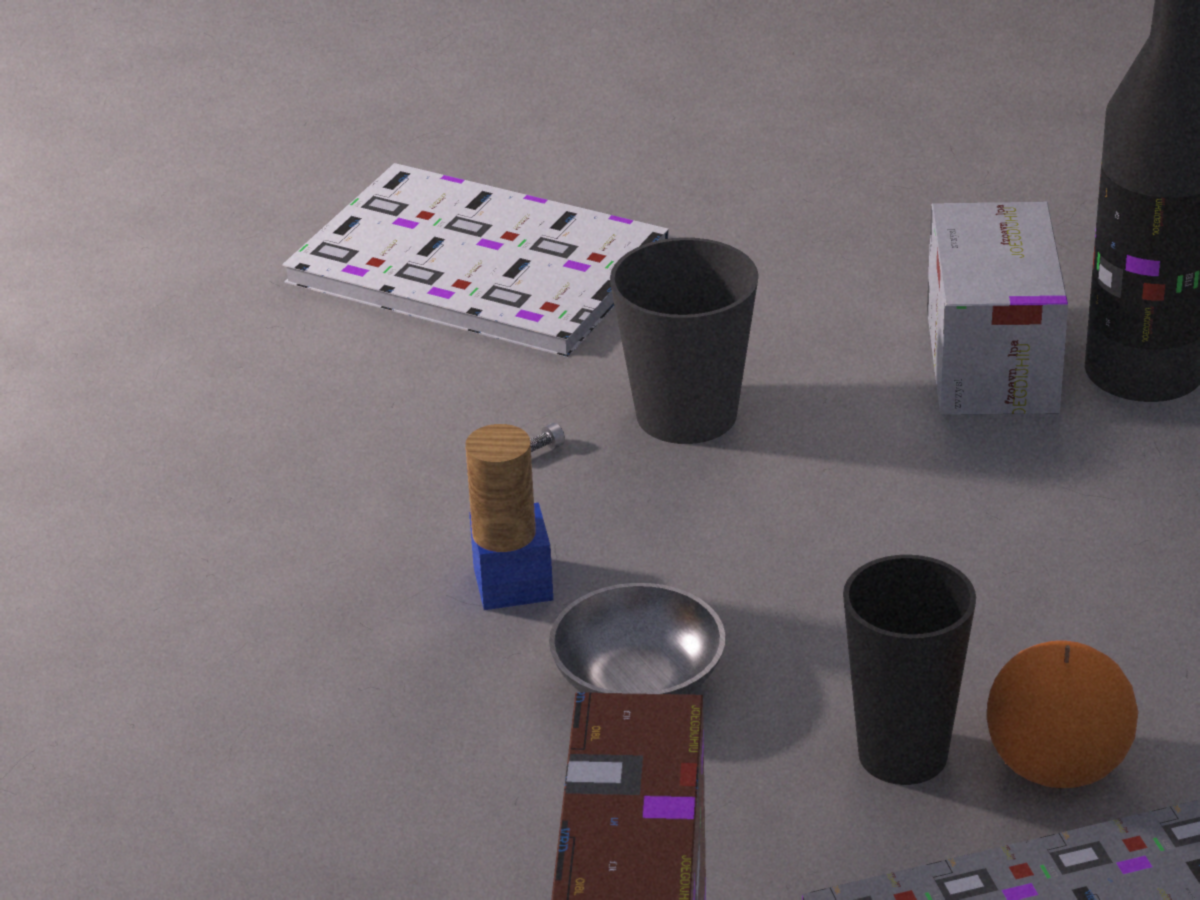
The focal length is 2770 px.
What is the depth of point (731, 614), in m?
1.592
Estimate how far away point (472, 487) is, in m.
1.563
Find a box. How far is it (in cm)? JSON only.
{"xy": [996, 308], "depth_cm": 169.6}
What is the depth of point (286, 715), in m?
1.535
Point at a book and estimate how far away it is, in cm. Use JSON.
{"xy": [472, 258], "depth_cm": 188.6}
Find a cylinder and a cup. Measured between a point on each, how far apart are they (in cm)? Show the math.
Cylinder: at (500, 487), depth ≈ 155.3 cm
Cup: at (906, 666), depth ≈ 141.3 cm
Difference across the image ≈ 23.1 cm
Depth difference = 155.3 - 141.3 = 14.0 cm
Distance = √(difference across the image² + depth difference²) = √(23.1² + 14.0²) = 27.0 cm
